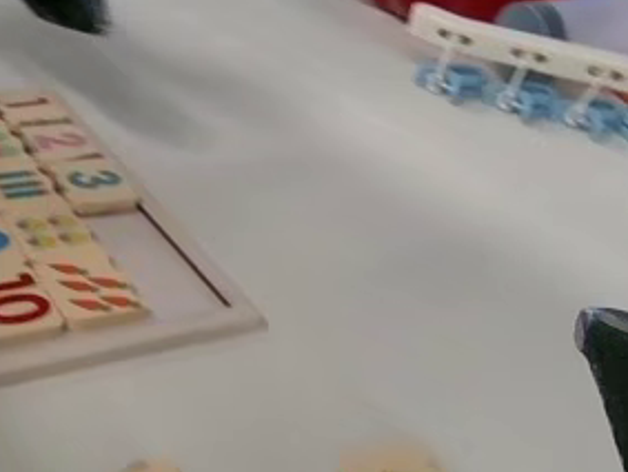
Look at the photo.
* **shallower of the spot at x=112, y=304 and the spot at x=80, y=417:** the spot at x=80, y=417
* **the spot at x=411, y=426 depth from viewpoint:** 25.7 cm
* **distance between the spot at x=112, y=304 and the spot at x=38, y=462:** 6.9 cm
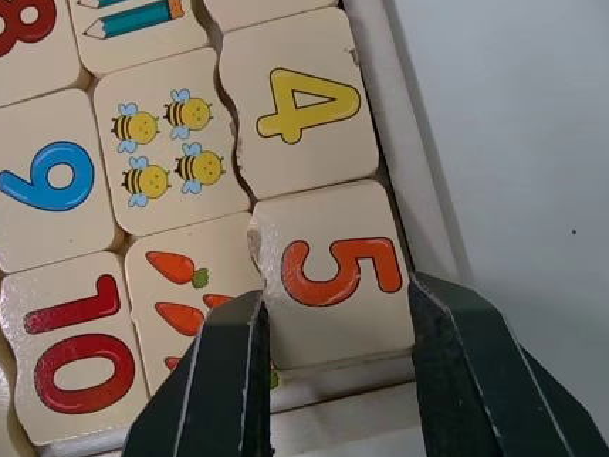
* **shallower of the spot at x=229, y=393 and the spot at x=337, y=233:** the spot at x=229, y=393
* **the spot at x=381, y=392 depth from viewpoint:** 10.7 cm
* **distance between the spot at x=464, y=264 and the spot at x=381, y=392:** 3.0 cm
